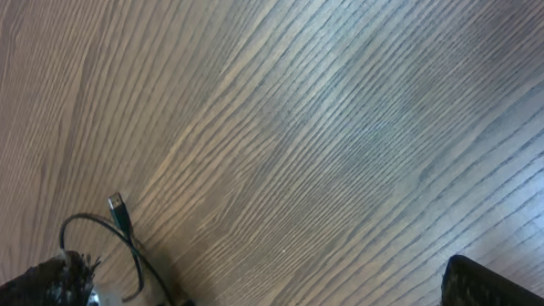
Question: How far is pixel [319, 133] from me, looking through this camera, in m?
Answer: 0.281 m

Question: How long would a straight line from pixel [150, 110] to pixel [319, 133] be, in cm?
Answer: 16.1 cm

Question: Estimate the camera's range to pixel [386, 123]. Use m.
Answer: 0.260 m

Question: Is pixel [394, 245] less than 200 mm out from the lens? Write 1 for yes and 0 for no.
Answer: 0

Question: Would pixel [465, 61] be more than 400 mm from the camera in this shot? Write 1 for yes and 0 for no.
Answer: 0

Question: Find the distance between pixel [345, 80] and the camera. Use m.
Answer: 0.259 m

